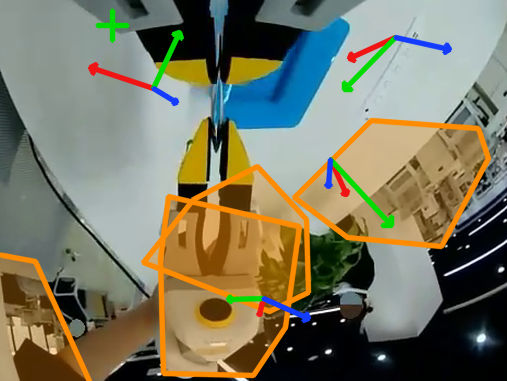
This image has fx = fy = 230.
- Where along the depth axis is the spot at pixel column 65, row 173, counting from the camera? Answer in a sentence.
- The range from the camera to the spot at pixel column 65, row 173 is 27.4 centimeters.
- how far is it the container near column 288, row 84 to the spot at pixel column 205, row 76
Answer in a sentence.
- The distance from the container near column 288, row 84 to the spot at pixel column 205, row 76 is 23.1 centimeters.
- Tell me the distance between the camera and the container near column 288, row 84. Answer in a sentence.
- The distance between the lens and the container near column 288, row 84 is 29.2 centimeters.
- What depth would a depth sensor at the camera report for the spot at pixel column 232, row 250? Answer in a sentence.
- The spot at pixel column 232, row 250 has a depth from the camera of 18.3 centimeters.
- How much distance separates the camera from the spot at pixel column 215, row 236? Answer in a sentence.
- Seen from the camera, the spot at pixel column 215, row 236 lies at a depth of 76.2 centimeters.
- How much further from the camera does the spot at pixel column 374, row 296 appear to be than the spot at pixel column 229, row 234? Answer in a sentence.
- Seen from the camera, the spot at pixel column 374, row 296 lies further off than the spot at pixel column 229, row 234 by about 264.7 centimeters.
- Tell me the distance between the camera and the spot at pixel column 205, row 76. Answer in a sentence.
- The spot at pixel column 205, row 76 appears at a camera distance of 9.4 centimeters.
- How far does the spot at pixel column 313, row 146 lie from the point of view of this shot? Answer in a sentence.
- Looking through the camera, the spot at pixel column 313, row 146 is about 47.7 centimeters away.
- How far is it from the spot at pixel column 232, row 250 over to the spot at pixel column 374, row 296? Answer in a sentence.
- distance from the spot at pixel column 232, row 250 to the spot at pixel column 374, row 296 is roughly 356.5 centimeters
